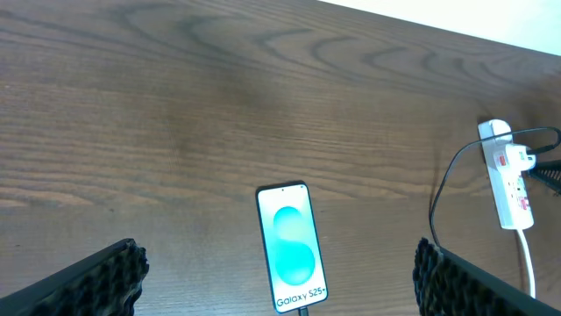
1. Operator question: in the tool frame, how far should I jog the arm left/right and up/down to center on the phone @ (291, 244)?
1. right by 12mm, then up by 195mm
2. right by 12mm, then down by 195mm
2.
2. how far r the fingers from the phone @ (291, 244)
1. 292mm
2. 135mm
1.
